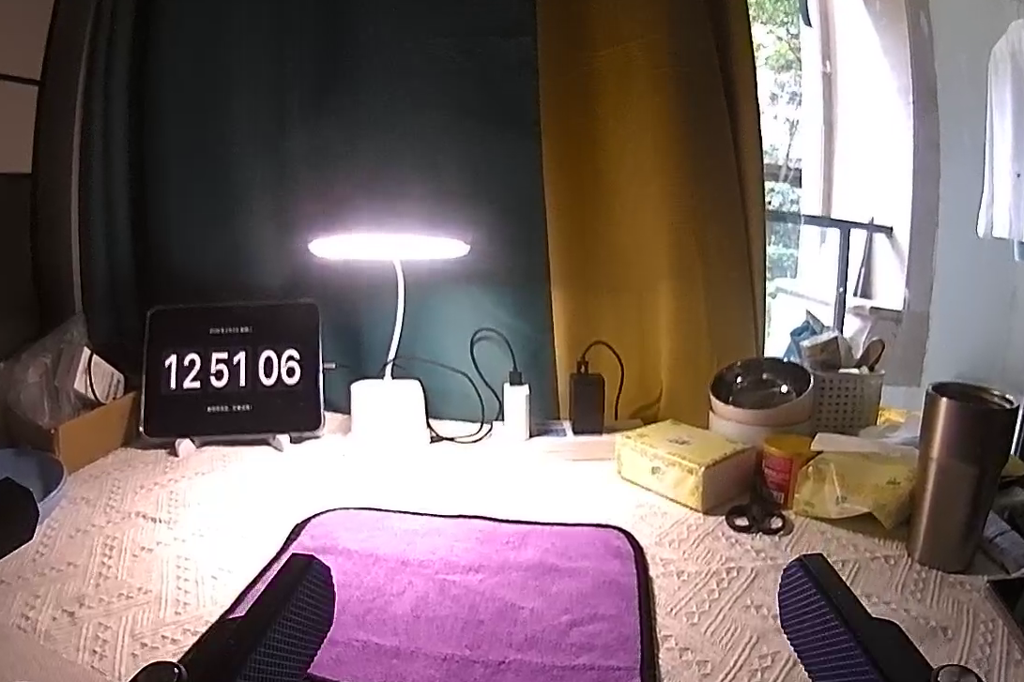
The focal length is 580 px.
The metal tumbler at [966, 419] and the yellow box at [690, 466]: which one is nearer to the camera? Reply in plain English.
Between the metal tumbler at [966, 419] and the yellow box at [690, 466], the one closer to the camera is the metal tumbler.
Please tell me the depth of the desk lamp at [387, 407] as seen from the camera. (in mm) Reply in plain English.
The desk lamp at [387, 407] has a depth from the camera of 685 mm.
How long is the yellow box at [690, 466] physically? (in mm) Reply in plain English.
Taking its longest dimension, the yellow box at [690, 466] measures about 152 mm.
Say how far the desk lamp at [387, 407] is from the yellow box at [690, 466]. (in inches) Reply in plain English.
The vector from the desk lamp at [387, 407] to the yellow box at [690, 466] has a length of 14.5 in.
